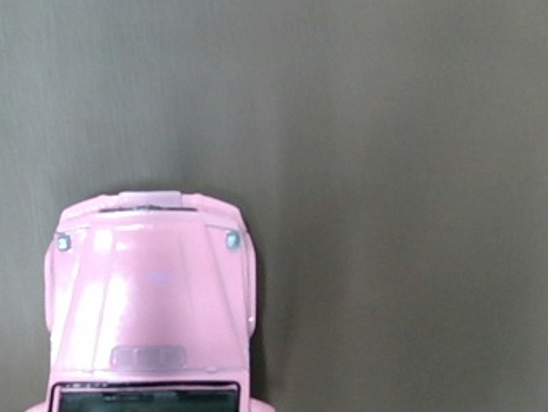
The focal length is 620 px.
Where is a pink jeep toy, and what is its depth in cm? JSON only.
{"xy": [148, 269], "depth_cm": 13.8}
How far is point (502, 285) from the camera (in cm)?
17.1
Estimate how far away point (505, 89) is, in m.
0.166
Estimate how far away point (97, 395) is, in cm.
13.1
